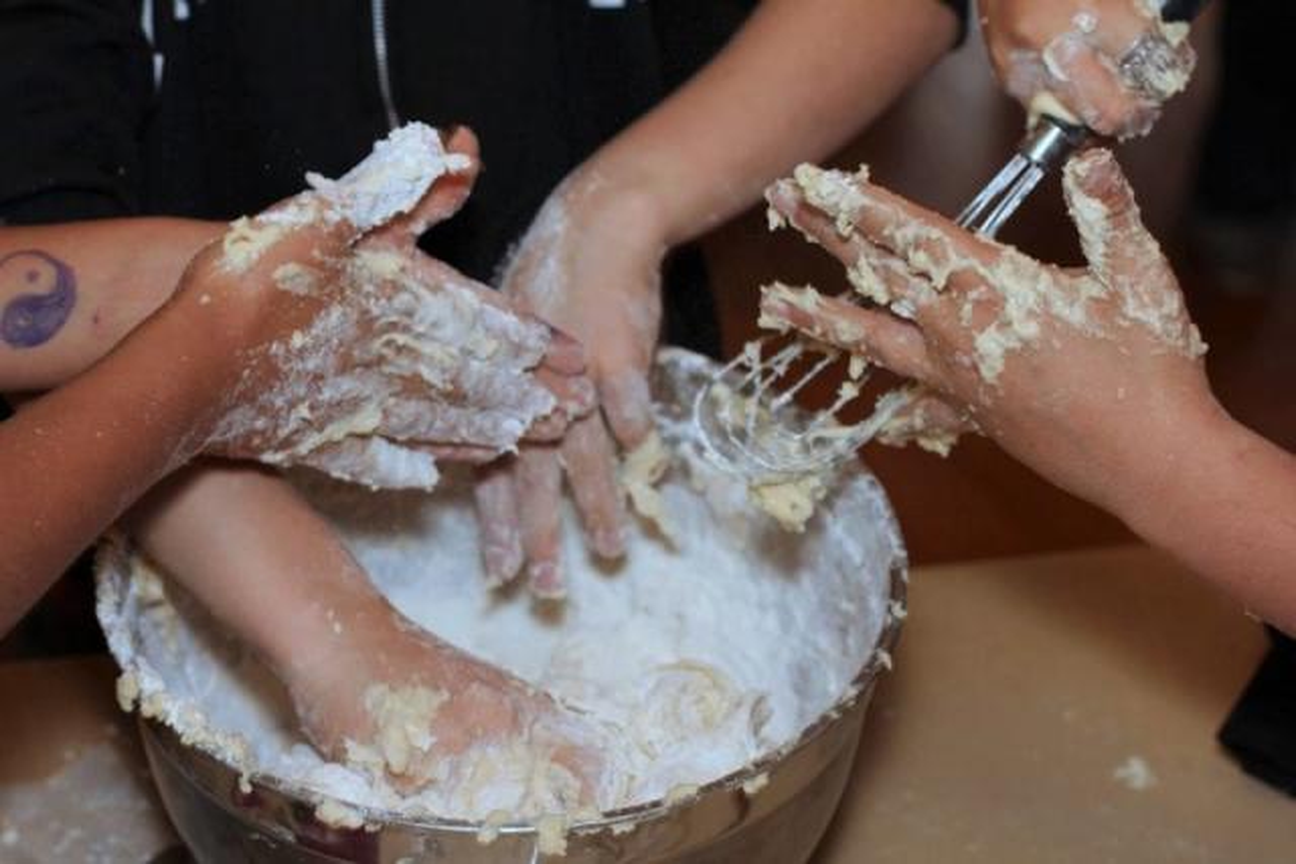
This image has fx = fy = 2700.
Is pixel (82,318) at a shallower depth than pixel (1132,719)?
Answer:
Yes
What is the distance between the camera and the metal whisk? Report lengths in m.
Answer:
~1.016 m
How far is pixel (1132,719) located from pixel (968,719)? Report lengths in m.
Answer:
~0.064 m
